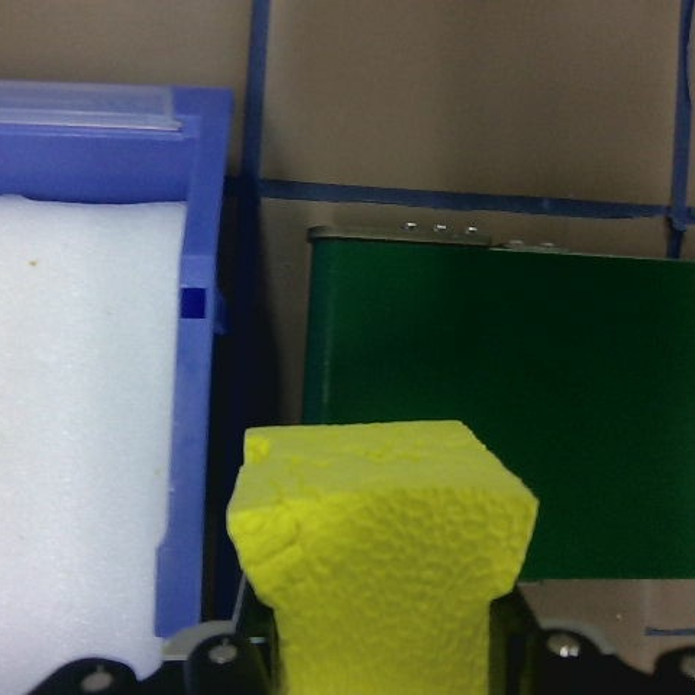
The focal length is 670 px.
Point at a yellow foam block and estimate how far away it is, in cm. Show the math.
Position in the image: (378, 535)
Edges: (239, 558), (523, 558)
Size in pixels = 523 - 239 = 284 px
Actual size: about 5.6 cm
Distance = focal length * actual size / size in pixels = 670 * 5.6 / 284 = 13.2 cm
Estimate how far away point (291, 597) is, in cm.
13.1
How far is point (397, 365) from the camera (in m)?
0.296
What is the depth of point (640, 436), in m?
0.306
